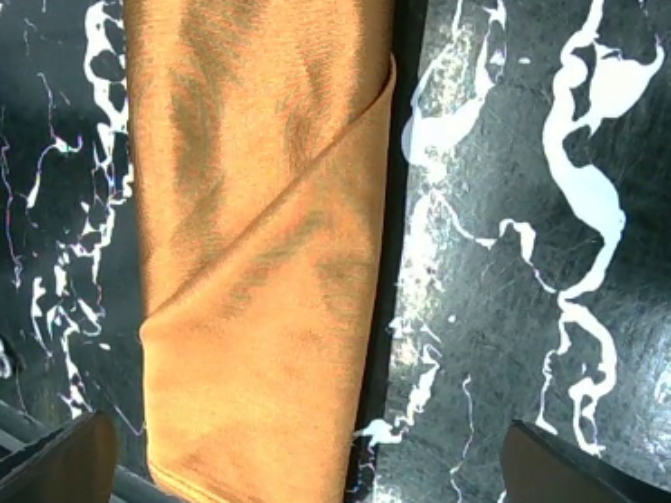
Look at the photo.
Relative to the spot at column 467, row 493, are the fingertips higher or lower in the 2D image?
In the 2D image, the fingertips appear higher than the spot at column 467, row 493.
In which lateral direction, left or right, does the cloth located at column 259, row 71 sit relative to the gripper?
left
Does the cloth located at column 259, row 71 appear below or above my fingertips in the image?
In the image, the cloth located at column 259, row 71 is above the fingertips.
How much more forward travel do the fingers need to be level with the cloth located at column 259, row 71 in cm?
The cloth located at column 259, row 71 is 10.5 cm ahead.
